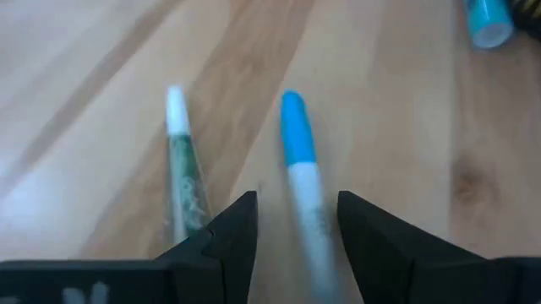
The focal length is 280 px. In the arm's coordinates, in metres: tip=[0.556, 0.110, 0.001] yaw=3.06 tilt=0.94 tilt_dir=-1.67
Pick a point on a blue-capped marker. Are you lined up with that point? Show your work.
Blue-capped marker: at (297, 172)
Spot straight below the gripper: (298, 200)
Gap right in the image ≈ -0.001 m
Gap up in the image ≈ 0.010 m
Image right, in the arm's axes = (cos(yaw), sin(yaw)) = (cos(3.06), sin(3.06)) = (-0.997, 0.082)
Image up, in the arm's axes = (-sin(yaw), cos(yaw)) = (-0.082, -0.997)
Move = gap right × image right + gap up × image up = -0.001 × (-0.997, 0.082) + 0.010 × (-0.082, -0.997) = (0.000, -0.010) m
Goal = tip + move = (0.556, 0.110) + (0.000, -0.010) = (0.556, 0.100) m
Distance to move = √(0.000² + (-0.010)²) = 0.010 m
Lined up (within 0.02 m)? 0.010 < 0.02, so yes
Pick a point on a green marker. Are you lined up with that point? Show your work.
Green marker: at (180, 160)
Spot straight below the gripper: (298, 200)
Gap right in the image ≈ -0.048 m
Gap up in the image ≈ 0.015 m
Image right, in the arm's axes = (cos(yaw), sin(yaw)) = (cos(3.06), sin(3.06)) = (-0.997, 0.082)
Image up, in the arm's axes = (-sin(yaw), cos(yaw)) = (-0.082, -0.997)
Move = gap right × image right + gap up × image up = -0.048 × (-0.997, 0.082) + 0.015 × (-0.082, -0.997) = (0.047, -0.019) m
Goal = tip + move = (0.556, 0.110) + (0.047, -0.019) = (0.603, 0.091) m
Distance to move = √(0.047² + (-0.019)²) = 0.051 m
Lined up (within 0.02 m)? 0.051 ≥ 0.02, so no
